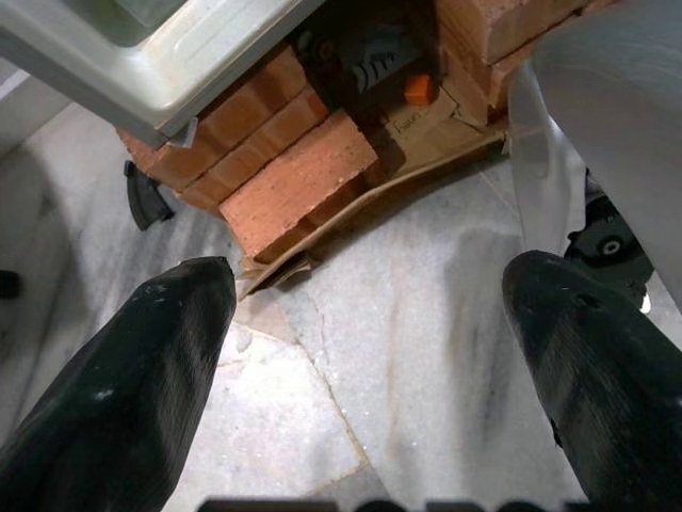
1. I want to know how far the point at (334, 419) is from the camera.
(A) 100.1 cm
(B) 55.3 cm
B
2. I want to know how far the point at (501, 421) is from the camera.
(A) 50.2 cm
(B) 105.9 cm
A
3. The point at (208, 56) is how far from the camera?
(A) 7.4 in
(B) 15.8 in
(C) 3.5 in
B
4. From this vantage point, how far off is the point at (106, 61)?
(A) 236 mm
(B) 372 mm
B
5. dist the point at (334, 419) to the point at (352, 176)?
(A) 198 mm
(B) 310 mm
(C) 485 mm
B
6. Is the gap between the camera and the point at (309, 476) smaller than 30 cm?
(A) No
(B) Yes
A
